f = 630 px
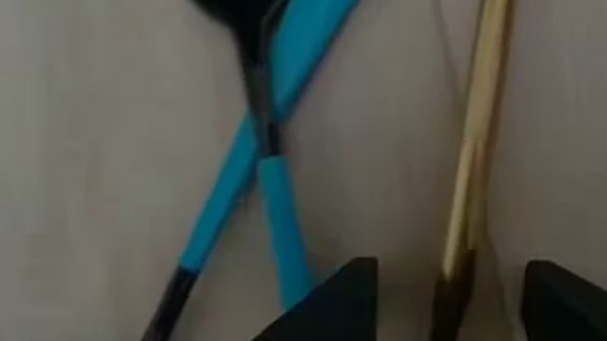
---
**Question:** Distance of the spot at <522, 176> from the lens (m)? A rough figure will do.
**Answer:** Somewhere near 0.10 m.

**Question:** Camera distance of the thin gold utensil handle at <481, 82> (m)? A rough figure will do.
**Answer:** It's roughly 0.11 m from the lens.

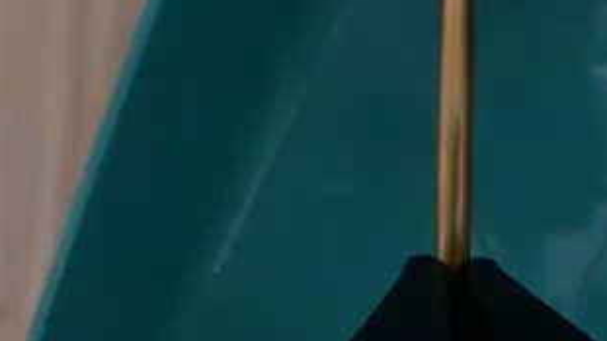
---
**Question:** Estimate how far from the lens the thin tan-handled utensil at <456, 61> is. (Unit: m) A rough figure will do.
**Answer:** The thin tan-handled utensil at <456, 61> sits about 0.11 m away.

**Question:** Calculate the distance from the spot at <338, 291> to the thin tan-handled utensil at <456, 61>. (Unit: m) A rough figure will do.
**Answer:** 0.07 m

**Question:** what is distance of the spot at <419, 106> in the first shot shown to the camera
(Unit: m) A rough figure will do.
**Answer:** 0.11 m.

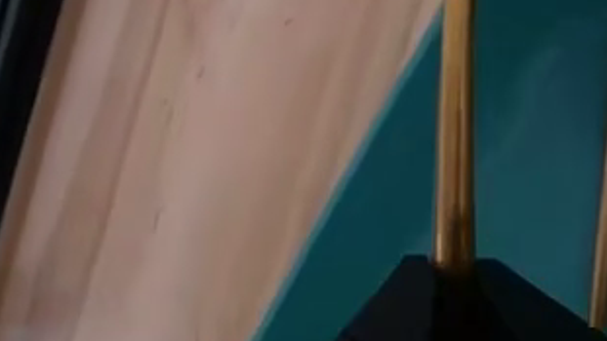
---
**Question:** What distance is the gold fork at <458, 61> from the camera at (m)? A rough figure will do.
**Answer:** The camera is 0.09 m from the gold fork at <458, 61>.

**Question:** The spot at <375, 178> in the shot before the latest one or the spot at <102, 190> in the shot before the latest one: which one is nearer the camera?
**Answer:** That would be the spot at <102, 190> in the shot before the latest one.

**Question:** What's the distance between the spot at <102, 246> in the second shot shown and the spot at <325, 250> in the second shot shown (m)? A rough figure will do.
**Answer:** About 0.05 m apart.

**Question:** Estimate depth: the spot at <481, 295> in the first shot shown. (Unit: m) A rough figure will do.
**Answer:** Looks like 0.11 m.

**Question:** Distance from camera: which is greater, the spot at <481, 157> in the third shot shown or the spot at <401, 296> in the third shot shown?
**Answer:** My answer is the spot at <481, 157> in the third shot shown.

